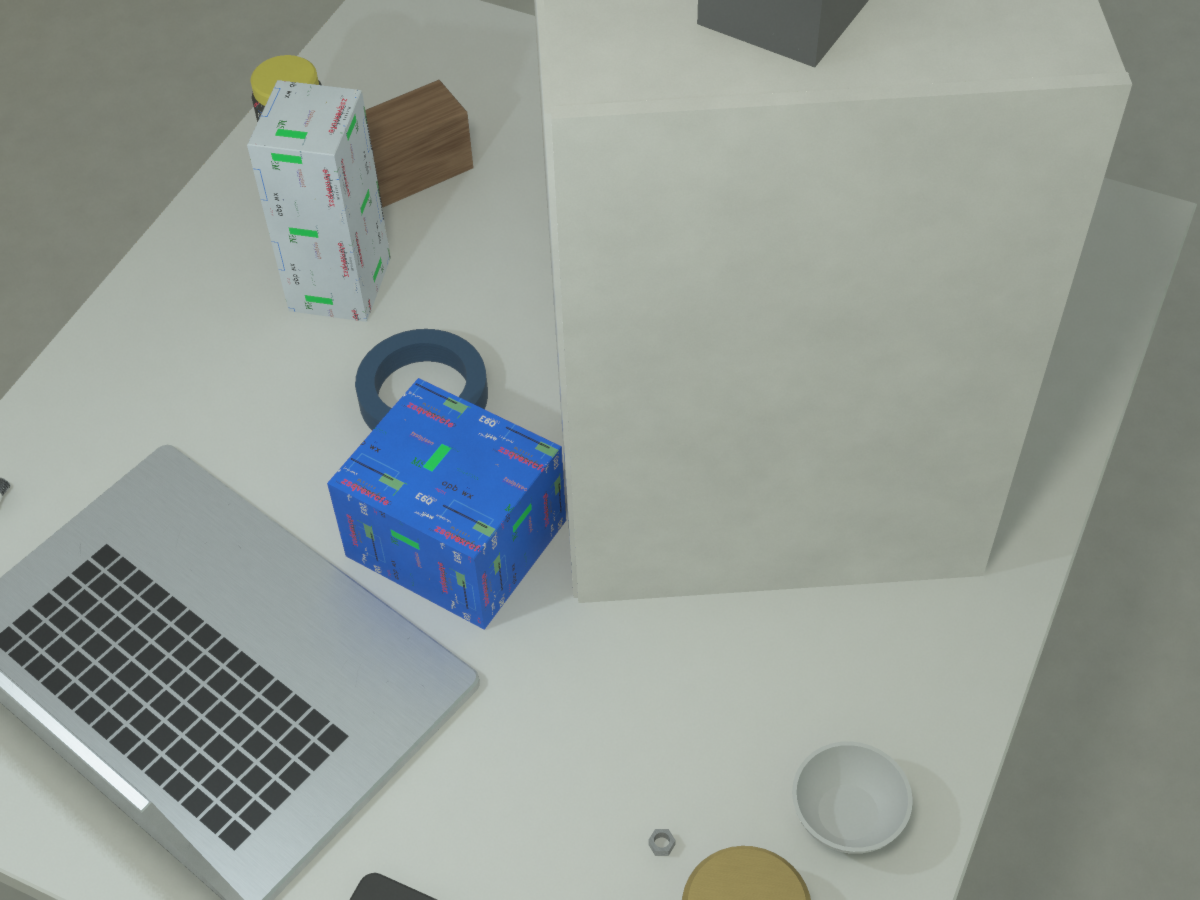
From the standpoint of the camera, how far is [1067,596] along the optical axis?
7.303 feet

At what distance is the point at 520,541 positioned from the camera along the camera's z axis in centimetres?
123.7

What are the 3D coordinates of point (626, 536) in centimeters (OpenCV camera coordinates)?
(1.9, 6.2, 119.5)

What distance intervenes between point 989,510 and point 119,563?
25.79 inches

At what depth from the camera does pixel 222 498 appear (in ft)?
4.308

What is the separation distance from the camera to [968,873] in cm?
199.5

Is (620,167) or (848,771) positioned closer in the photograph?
(620,167)

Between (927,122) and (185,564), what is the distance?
676 millimetres

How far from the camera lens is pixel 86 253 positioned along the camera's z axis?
104.12 inches

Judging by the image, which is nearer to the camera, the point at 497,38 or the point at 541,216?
the point at 541,216

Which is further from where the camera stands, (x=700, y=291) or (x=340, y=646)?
(x=340, y=646)

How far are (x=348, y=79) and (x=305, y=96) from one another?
1.038 feet

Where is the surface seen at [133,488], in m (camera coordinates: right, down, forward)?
(-0.370, 0.031, 1.321)

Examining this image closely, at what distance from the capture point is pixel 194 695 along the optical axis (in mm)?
1206

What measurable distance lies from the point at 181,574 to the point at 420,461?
0.212 m

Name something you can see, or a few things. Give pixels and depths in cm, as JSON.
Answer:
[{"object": "block", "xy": [418, 141], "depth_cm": 148.7}, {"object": "laptop", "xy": [216, 674], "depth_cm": 121.6}]

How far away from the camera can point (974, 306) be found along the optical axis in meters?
1.020

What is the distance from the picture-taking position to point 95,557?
50.41 inches
